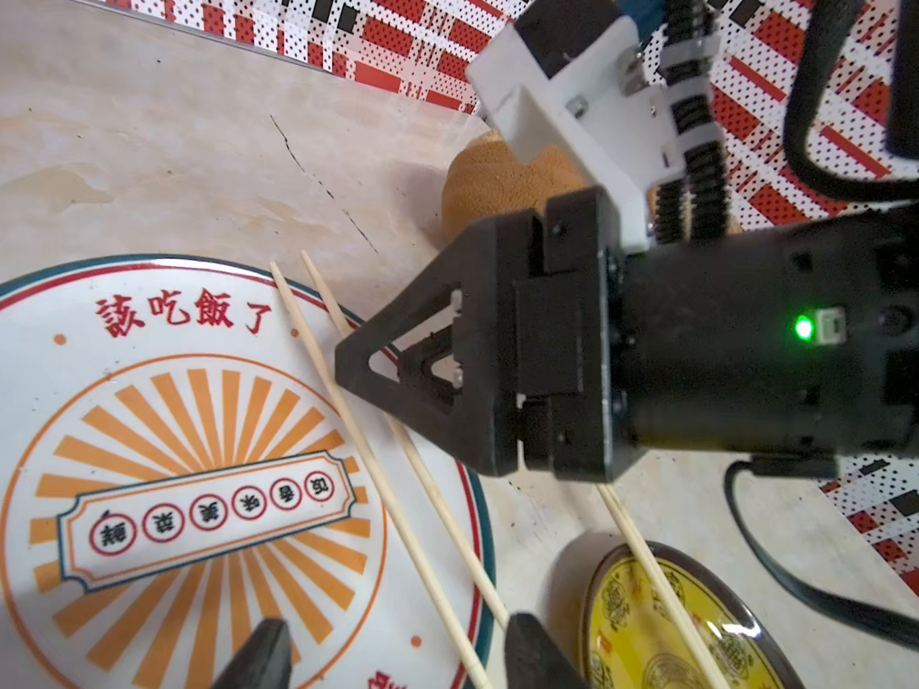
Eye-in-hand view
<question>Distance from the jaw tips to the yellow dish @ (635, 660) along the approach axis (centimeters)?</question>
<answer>7.0 cm.</answer>
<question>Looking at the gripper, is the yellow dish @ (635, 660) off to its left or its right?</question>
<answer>Right.</answer>
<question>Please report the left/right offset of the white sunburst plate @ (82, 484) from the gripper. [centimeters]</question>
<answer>Left: 10.0 cm.</answer>
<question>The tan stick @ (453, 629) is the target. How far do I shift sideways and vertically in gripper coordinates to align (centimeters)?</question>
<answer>Right: 2.0 cm and down: 5.5 cm.</answer>
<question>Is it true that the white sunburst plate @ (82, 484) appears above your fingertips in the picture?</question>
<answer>Yes.</answer>
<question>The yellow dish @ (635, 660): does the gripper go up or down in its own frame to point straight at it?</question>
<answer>Down.</answer>
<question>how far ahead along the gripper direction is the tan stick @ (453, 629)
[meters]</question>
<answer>0.042 m.</answer>
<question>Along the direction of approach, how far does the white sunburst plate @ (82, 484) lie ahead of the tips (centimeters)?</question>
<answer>5.5 cm.</answer>
